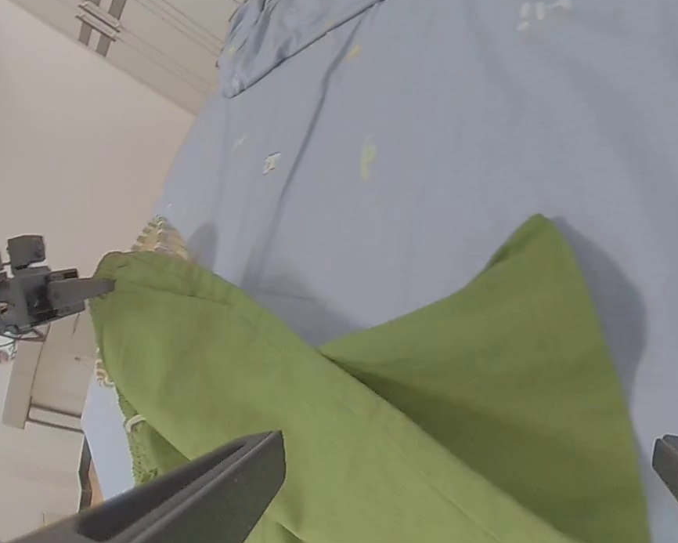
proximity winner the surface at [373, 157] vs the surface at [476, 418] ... the surface at [476, 418]
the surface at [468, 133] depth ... 27.2cm
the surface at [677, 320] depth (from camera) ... 12.8cm
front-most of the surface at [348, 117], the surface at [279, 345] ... the surface at [279, 345]
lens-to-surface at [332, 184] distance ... 39.6cm
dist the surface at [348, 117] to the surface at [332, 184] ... 9.0cm
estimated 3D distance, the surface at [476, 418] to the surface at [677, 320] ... 10.1cm
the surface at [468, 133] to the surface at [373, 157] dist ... 10.5cm
